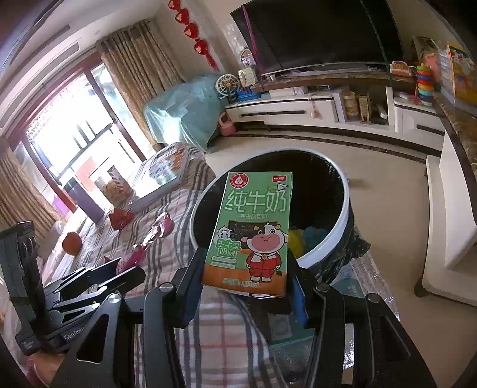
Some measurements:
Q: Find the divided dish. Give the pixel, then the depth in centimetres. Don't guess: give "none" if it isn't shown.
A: none
Q: Would you mind estimating how wide the green milk carton at (x=253, y=233) is? Don't guess: give "none" if it isn't shown.
A: around 4.5cm
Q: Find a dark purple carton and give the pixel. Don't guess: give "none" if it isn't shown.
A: none
